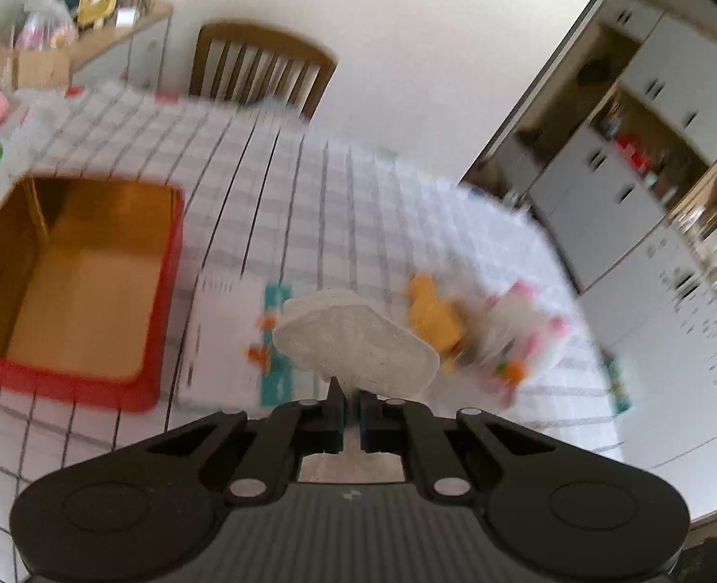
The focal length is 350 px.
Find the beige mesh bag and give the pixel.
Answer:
(354,351)

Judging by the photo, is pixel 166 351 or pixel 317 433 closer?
pixel 317 433

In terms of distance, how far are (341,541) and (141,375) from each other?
0.177 metres

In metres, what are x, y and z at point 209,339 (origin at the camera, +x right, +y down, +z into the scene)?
(-0.113, 0.036, 0.246)

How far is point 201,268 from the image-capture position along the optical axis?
0.304 m

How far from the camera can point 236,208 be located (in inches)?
14.37

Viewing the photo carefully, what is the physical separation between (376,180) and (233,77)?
2.615ft

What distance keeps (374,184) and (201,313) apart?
0.336 m

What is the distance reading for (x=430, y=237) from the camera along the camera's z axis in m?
0.484

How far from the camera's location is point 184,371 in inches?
8.79

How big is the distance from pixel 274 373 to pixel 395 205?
0.326 meters

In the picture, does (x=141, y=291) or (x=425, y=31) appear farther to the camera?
(x=425, y=31)

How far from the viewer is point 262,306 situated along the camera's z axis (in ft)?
0.931

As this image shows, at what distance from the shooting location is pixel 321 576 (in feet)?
0.123

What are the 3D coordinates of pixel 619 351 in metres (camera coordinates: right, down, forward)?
(1.576, 0.345, 1.647)

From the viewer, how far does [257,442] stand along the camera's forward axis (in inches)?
2.91

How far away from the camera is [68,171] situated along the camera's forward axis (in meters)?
0.289

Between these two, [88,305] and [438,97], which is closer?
[88,305]

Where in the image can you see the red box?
(75, 290)
